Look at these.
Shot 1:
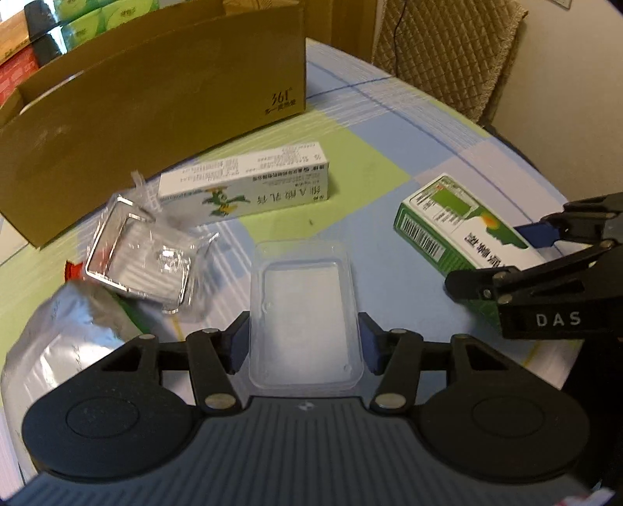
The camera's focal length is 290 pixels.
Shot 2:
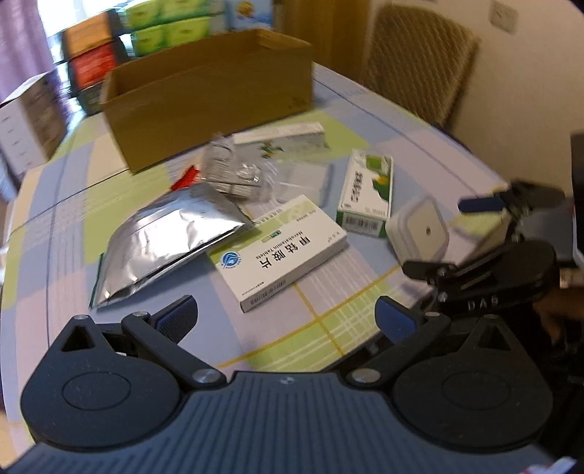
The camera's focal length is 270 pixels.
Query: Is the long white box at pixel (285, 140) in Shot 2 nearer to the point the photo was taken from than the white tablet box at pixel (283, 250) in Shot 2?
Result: No.
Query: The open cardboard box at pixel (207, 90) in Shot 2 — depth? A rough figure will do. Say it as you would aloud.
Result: Thirty-four centimetres.
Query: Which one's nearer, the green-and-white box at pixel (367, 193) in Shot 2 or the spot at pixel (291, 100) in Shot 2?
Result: The green-and-white box at pixel (367, 193) in Shot 2.
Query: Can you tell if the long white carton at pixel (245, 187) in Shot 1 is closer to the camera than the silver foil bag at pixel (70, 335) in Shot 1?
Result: No.
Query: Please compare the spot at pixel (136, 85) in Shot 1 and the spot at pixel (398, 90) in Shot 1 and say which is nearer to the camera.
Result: The spot at pixel (136, 85) in Shot 1.
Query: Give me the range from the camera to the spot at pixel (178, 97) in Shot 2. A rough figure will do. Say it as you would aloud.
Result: Thirty-two centimetres.
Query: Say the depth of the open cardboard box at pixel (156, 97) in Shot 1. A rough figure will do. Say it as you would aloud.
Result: Nineteen centimetres.
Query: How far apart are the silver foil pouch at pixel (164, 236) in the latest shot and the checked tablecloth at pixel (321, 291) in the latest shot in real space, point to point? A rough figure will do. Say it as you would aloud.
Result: Sixteen centimetres.
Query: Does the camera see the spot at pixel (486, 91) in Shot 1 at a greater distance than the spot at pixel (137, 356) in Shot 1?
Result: Yes.
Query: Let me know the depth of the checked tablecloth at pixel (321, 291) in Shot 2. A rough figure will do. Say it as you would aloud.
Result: Twenty-five centimetres.
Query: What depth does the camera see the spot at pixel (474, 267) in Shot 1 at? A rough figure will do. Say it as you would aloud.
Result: Sixteen centimetres.
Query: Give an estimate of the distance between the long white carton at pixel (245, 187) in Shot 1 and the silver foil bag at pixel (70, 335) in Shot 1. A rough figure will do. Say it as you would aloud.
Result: Fifteen centimetres.
